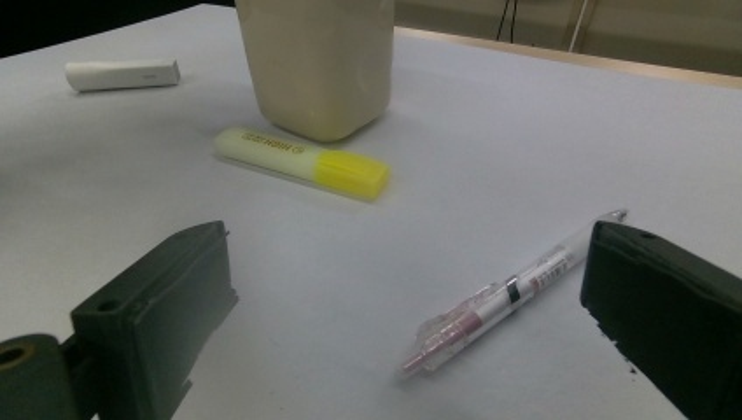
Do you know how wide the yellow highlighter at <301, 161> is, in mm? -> 23 millimeters
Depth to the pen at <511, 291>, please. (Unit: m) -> 0.16 meters
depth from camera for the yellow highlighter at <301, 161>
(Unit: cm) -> 23 centimeters
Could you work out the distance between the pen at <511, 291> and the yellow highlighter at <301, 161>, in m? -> 0.14 meters
